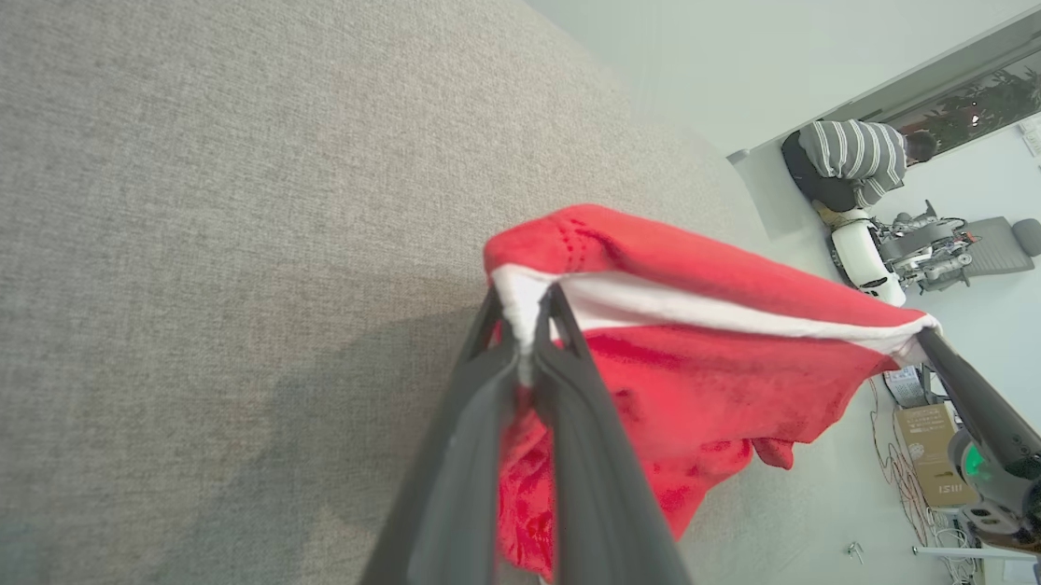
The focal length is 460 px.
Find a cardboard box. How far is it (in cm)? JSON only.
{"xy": [923, 422], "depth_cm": 219.4}
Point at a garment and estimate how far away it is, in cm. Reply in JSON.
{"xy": [852, 148], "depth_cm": 220.8}
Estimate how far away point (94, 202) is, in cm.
12.1
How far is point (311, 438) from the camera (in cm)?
14.3
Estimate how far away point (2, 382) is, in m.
0.10
